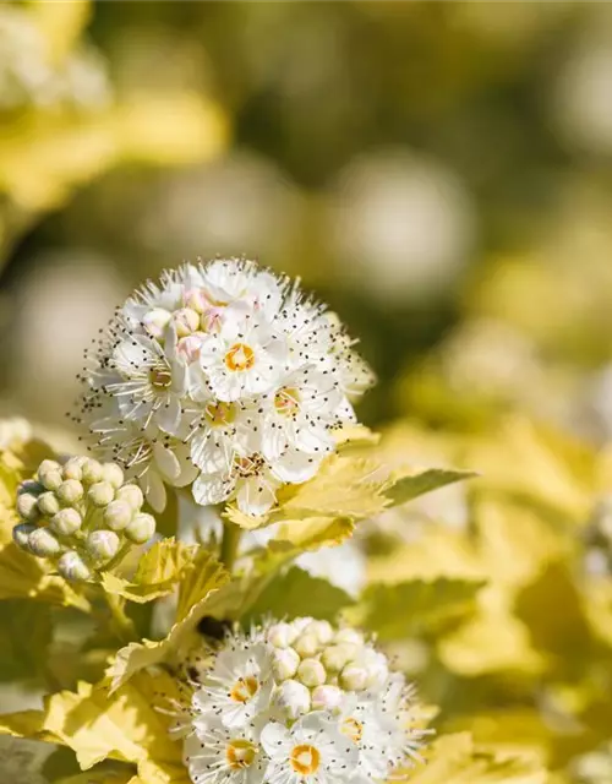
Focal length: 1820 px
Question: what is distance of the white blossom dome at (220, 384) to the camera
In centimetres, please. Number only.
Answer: 25.6

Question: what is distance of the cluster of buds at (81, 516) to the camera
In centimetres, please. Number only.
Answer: 25.7

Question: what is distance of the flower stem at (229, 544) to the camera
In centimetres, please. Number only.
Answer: 27.6

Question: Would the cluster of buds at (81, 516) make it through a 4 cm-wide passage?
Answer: Yes.

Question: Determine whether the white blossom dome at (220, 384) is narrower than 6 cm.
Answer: Yes.

